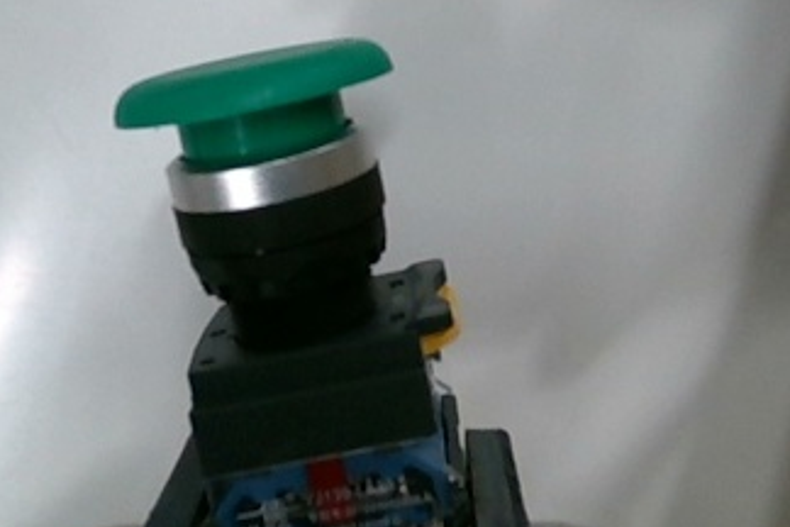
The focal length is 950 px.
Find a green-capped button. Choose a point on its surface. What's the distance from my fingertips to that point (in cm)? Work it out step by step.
Where the fingertips would meet: at (348, 476), depth ≈ 16.4 cm
Green-capped button: at (262, 106), depth ≈ 12.3 cm
Forward = object depth − fingertip depth = 12.3 − 16.4 = -4.1 cm
Right of the fingertips ≈ -0.8 cm
Down from the fingertips ≈ -6.3 cm
Straight-line distance = √(forward² + right² + down²) = √((-4.1)² + (-0.8)² + (-6.3)²) = 7.6 cm
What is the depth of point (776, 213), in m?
0.197
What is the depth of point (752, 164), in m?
0.195
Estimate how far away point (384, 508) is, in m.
0.131
